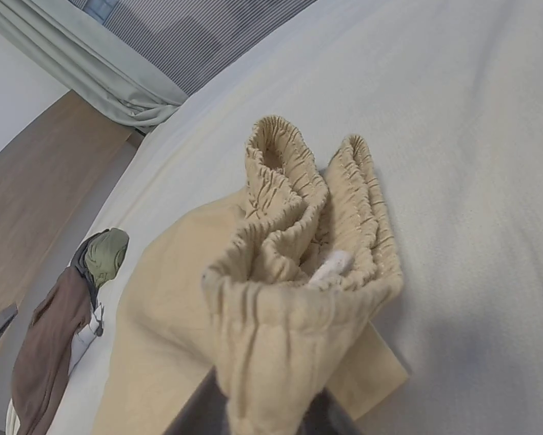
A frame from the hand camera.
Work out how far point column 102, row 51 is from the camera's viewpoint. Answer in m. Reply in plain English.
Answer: Looking through the camera, point column 102, row 51 is about 0.925m away.
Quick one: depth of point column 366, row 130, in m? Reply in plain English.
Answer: Point column 366, row 130 has a depth from the camera of 0.199m.
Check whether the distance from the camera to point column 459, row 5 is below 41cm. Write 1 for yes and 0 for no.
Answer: 1
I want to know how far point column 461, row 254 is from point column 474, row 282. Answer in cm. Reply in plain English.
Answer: As the crow flies, point column 461, row 254 to point column 474, row 282 is 1.4cm.
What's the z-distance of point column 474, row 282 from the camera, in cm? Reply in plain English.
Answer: From where the picture was taken, point column 474, row 282 is about 9.6cm away.
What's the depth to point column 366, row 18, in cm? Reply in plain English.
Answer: Measured from the camera, point column 366, row 18 is 34.7cm away.
